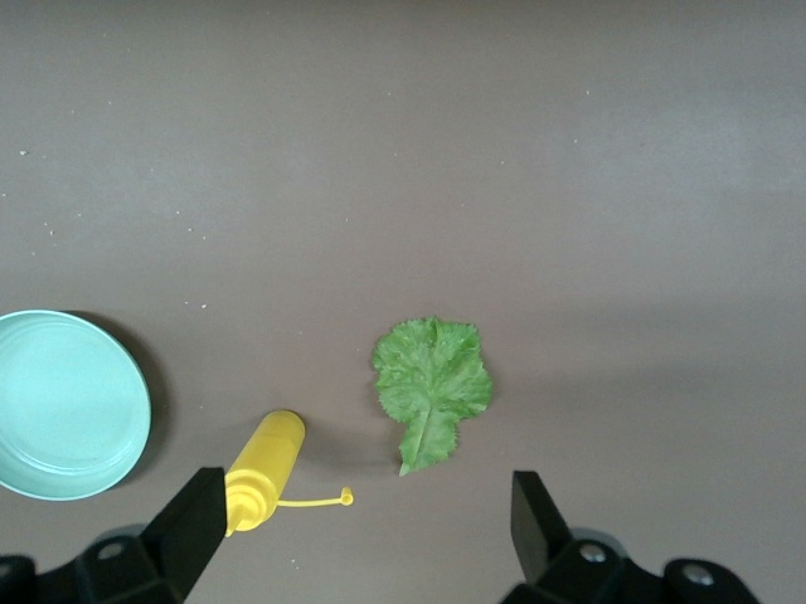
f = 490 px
If the yellow squeeze bottle at (256, 478) and the leaf traded places in a tray, with the leaf moving to where the yellow squeeze bottle at (256, 478) is, which way in the image would the leaf move, left or right? left
If a conveyor moved the leaf sideways until it reached the gripper, would it carry the leaf right or left in the camera image? left
To extend this photo's scene beyond the gripper, continuing away from the yellow squeeze bottle at (256, 478), should I add canvas on the right or left edge? right
